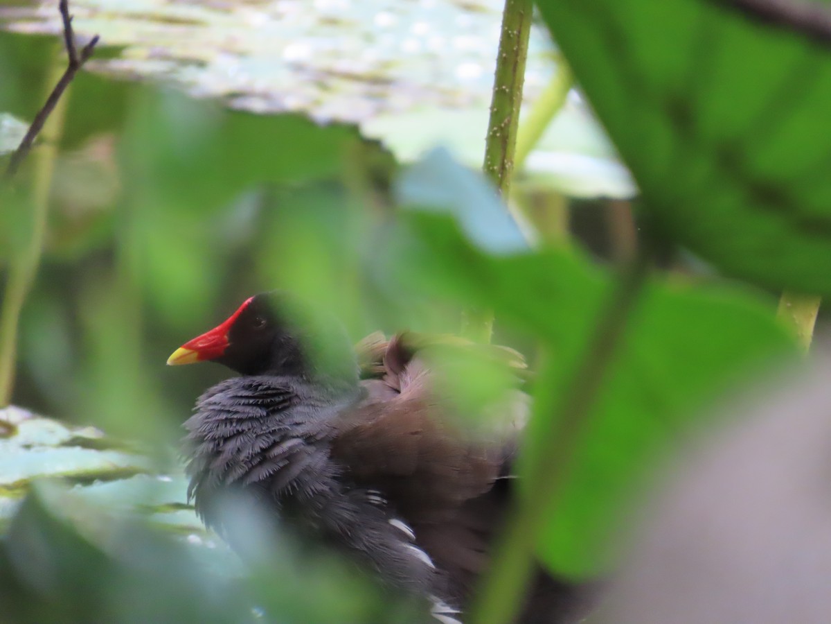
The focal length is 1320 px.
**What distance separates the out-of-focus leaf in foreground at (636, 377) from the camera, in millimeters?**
428 mm.

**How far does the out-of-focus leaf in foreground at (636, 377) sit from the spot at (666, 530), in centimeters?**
6.7 cm.

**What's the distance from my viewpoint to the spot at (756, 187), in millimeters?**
412 mm.

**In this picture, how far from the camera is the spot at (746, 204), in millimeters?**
412 mm.

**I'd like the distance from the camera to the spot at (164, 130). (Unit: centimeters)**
49.9 cm.

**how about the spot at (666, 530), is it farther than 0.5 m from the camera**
Nope.

